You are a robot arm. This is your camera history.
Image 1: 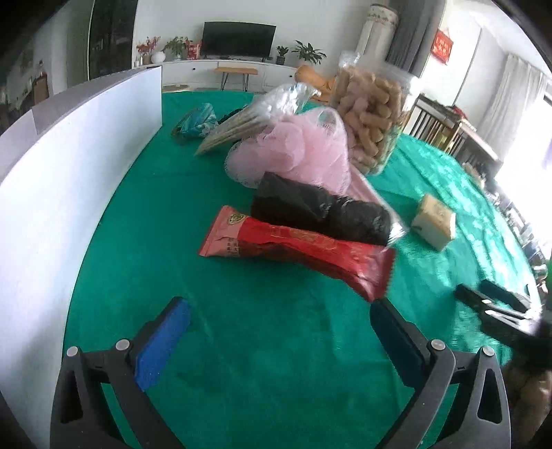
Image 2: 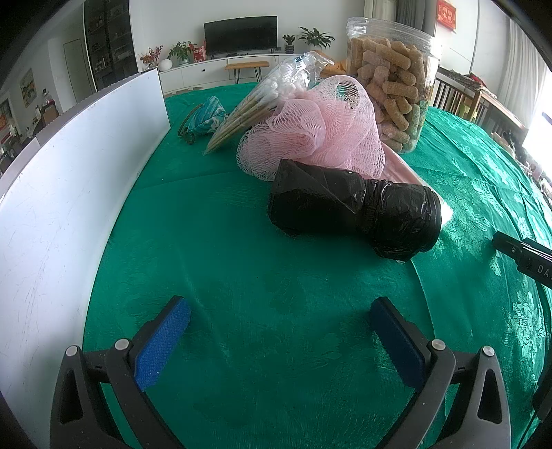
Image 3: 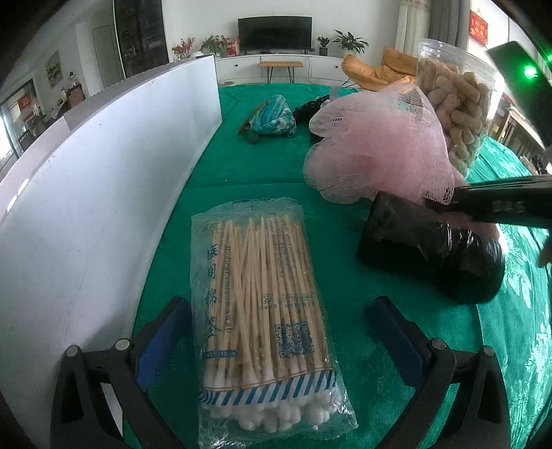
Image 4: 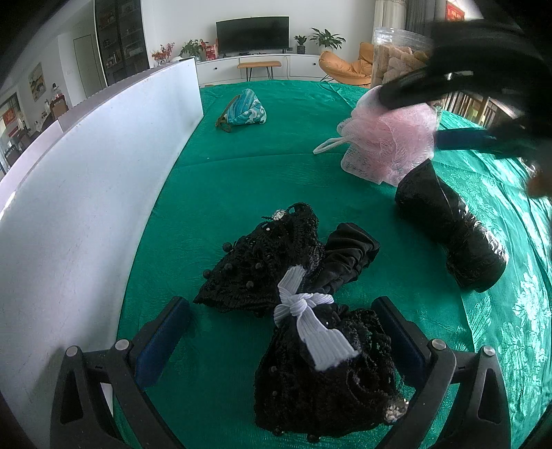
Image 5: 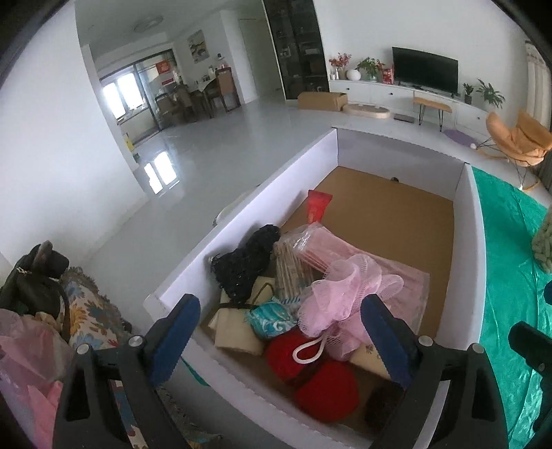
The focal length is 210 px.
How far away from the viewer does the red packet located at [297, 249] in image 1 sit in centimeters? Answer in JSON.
{"answer_cm": 12.5}
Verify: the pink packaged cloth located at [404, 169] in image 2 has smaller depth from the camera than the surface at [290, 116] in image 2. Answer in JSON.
{"answer": false}
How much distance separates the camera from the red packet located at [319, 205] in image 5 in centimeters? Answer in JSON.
{"answer_cm": 36.7}
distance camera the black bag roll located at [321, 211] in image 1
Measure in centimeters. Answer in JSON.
{"answer_cm": 14.0}
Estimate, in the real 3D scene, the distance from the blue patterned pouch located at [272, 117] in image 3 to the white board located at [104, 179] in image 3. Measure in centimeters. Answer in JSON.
{"answer_cm": 18.0}
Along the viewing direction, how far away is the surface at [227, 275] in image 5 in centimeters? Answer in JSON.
{"answer_cm": 25.2}
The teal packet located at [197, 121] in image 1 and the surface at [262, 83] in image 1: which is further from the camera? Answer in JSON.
{"answer": "surface at [262, 83] in image 1"}
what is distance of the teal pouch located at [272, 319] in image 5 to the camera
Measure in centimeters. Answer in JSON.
{"answer_cm": 21.2}
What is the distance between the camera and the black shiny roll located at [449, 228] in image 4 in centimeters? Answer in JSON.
{"answer_cm": 11.9}
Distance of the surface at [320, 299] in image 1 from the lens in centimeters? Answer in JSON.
{"answer_cm": 14.1}
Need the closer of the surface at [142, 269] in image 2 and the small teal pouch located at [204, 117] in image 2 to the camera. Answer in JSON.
{"answer": "surface at [142, 269] in image 2"}
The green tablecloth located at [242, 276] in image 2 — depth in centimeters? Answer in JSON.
{"answer_cm": 12.4}
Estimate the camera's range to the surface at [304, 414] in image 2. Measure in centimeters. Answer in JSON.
{"answer_cm": 7.7}
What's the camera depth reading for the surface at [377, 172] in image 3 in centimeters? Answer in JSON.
{"answer_cm": 11.8}
